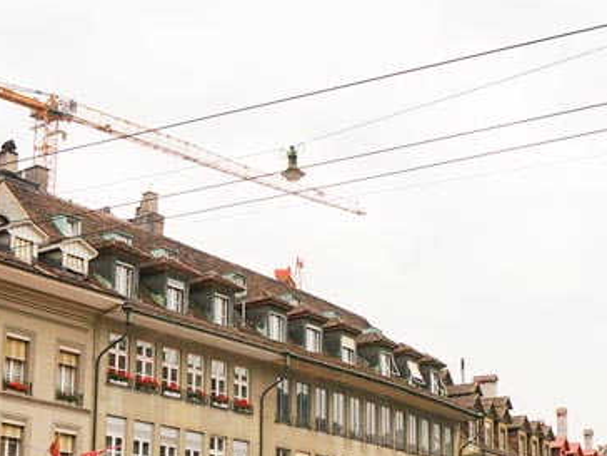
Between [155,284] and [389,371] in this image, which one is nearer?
[155,284]

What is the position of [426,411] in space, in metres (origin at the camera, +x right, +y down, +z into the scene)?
(5.39, 8.07, 60.86)

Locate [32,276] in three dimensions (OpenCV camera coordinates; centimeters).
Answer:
(-748, 137, 3932)

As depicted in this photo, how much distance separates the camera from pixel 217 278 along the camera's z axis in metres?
48.5

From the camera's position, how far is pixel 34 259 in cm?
4154

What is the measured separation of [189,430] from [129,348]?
367 centimetres

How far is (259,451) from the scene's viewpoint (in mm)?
48352

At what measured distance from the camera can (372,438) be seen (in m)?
55.9

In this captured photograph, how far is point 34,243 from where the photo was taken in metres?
42.0

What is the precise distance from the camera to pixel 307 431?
5130cm

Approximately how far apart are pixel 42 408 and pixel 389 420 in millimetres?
20840

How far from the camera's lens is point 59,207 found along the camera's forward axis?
46705mm

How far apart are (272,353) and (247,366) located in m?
0.99

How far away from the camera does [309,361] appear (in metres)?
50.8

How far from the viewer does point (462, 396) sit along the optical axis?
66.6 meters

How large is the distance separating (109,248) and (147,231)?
9.85 m

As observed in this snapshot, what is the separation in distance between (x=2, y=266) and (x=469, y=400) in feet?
109

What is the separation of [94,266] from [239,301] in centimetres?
781

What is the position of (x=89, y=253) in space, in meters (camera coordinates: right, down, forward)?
(-6.46, 0.79, 42.94)

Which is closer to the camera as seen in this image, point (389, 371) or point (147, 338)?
point (147, 338)
